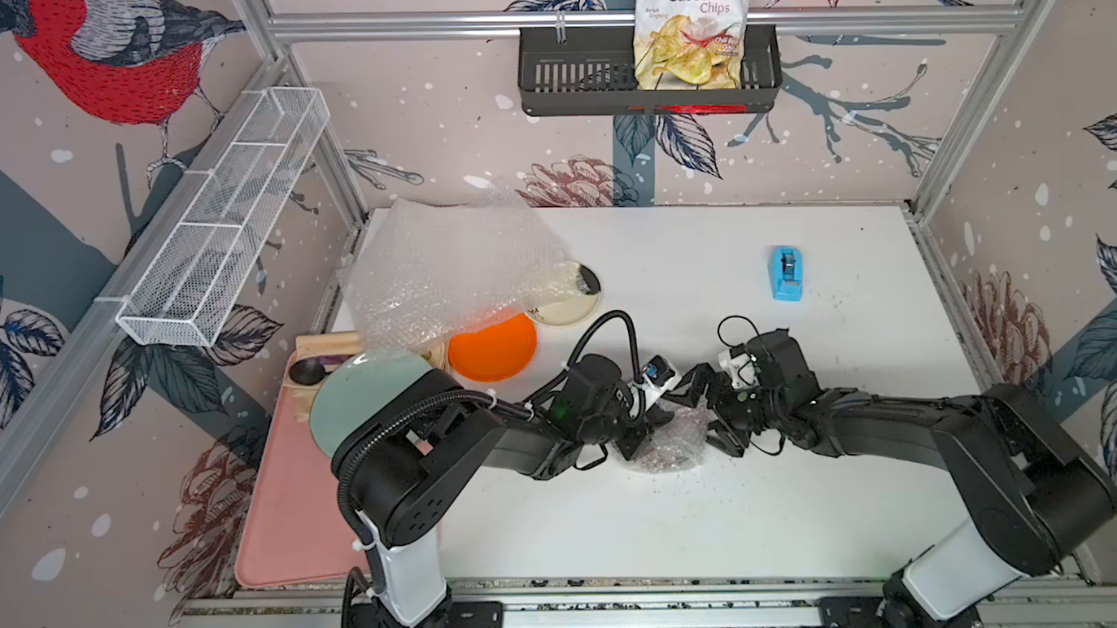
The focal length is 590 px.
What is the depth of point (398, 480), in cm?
47.9
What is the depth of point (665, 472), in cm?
85.8
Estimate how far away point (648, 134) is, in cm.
114.8
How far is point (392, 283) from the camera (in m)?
1.030
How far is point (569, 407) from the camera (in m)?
0.747
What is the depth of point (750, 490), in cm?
86.6
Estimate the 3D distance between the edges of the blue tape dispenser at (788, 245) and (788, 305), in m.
0.112
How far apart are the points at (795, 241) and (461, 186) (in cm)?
68.6
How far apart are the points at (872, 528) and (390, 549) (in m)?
0.678
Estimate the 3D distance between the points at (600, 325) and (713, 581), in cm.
39.3
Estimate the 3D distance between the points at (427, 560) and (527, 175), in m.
0.786
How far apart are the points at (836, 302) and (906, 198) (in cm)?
34.7
